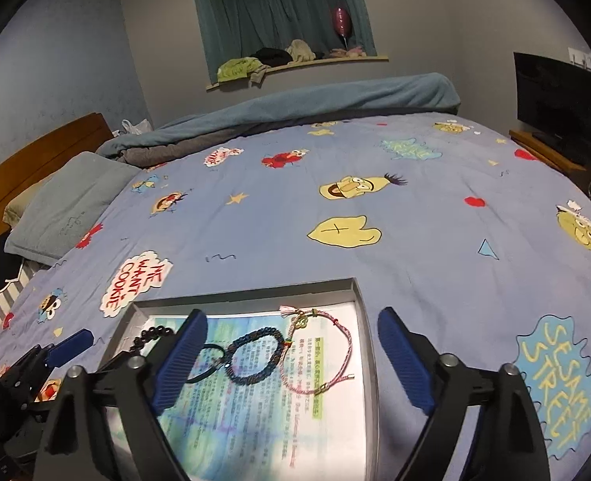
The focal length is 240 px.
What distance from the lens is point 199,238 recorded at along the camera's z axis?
41.0 centimetres

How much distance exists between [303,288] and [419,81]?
106.9 centimetres

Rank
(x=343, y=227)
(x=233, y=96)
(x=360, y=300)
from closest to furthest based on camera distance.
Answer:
(x=360, y=300)
(x=343, y=227)
(x=233, y=96)

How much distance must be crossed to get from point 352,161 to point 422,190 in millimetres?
203

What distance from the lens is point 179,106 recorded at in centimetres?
184.6

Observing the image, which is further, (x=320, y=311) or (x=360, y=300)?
(x=320, y=311)

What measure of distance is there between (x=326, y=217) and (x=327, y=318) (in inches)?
7.13

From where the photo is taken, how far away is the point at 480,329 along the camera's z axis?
0.166 meters

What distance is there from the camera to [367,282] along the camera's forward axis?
9.86 inches

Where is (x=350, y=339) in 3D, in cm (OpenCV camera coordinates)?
(5.0, 8.8, 19.9)

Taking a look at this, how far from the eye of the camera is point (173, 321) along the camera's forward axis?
26.5cm

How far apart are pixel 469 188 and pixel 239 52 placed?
8.403 feet

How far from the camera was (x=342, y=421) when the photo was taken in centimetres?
14.4

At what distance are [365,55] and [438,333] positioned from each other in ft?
7.550

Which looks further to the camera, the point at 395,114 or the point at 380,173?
the point at 395,114

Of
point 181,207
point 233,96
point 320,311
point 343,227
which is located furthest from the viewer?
point 233,96

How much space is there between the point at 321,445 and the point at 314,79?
2.251 meters

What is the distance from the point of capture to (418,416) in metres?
0.130

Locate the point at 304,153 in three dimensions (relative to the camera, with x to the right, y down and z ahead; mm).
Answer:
(26, -242, 640)

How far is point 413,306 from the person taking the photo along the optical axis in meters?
0.211

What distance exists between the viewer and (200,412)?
6.72 inches

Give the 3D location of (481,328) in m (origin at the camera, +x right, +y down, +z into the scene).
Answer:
(0.177, 0.081, 0.167)

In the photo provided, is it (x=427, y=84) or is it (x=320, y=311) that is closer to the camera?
(x=320, y=311)
